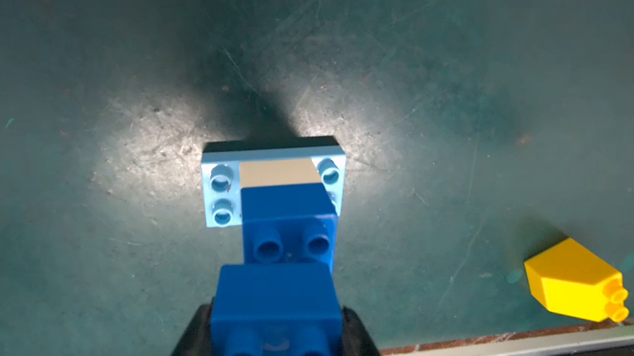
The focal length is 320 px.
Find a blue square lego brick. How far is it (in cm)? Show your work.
Position in the image: (290, 219)
Edges: (242, 229), (336, 226)
Size in pixels = √((336 - 242)² + (229 - 226)²) = 94 px
Actual size ≈ 2.9 cm
Depth = focal length × actual size / size in pixels = 320 × 2.9 / 94 = 9.9 cm
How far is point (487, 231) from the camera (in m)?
0.179
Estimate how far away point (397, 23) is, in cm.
12.7
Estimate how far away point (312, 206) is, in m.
0.102
